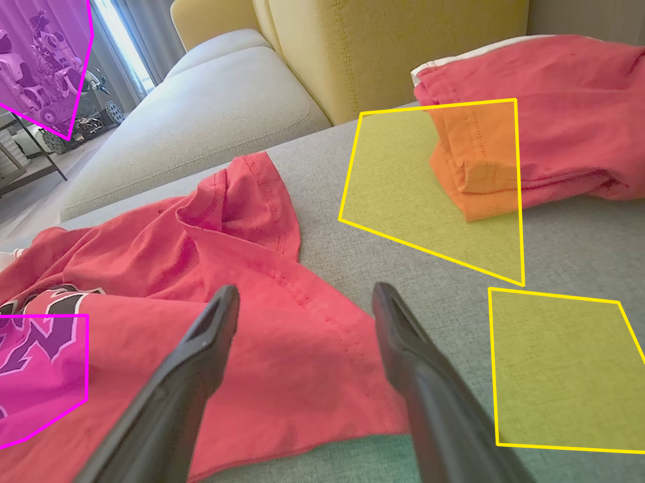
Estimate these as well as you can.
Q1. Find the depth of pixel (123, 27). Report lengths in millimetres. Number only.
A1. 2979

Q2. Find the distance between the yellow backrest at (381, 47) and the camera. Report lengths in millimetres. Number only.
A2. 503

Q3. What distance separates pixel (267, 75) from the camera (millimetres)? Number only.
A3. 851

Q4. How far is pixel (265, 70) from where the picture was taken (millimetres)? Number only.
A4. 915

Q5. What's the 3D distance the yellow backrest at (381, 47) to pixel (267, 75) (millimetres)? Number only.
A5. 434

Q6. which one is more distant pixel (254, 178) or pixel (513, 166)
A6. pixel (254, 178)

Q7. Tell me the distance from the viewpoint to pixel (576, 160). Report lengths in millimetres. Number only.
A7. 181

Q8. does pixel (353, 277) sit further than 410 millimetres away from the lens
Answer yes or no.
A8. No

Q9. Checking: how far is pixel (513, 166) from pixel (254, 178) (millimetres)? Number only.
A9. 157

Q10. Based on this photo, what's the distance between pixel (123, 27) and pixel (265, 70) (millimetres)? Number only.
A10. 3033

